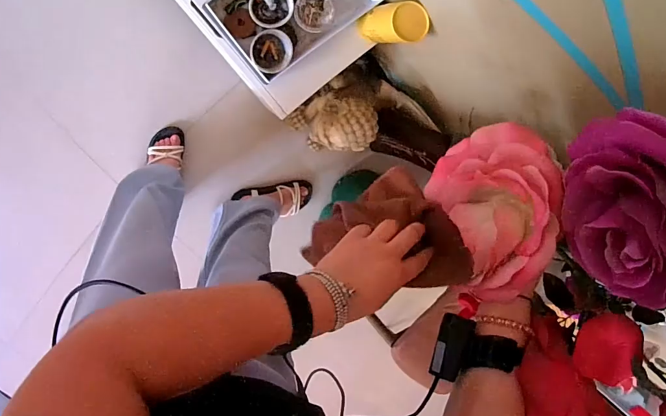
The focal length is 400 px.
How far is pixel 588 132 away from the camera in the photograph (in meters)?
0.328

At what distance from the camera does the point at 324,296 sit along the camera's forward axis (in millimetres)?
344

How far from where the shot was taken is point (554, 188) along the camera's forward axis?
0.359 meters

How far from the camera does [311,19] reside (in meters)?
0.732

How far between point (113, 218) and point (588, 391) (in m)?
0.858

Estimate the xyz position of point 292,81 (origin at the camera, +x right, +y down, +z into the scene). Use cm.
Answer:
(-8.6, -26.4, 80.5)

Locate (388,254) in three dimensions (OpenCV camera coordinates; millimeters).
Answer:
(54, 46, 388)

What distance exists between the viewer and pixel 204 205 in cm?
110.8

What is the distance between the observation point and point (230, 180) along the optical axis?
1.127 meters

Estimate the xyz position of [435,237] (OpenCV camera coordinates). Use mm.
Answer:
(112, 31, 424)

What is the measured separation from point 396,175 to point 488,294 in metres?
0.189

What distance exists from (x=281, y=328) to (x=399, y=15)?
0.591 meters

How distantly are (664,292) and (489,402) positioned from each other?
0.658 feet

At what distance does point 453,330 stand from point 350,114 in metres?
0.666

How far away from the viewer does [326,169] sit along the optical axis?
1231 millimetres

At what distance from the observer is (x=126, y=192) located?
84.3 centimetres

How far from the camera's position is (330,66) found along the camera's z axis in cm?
82.8

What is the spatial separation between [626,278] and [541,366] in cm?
14.9
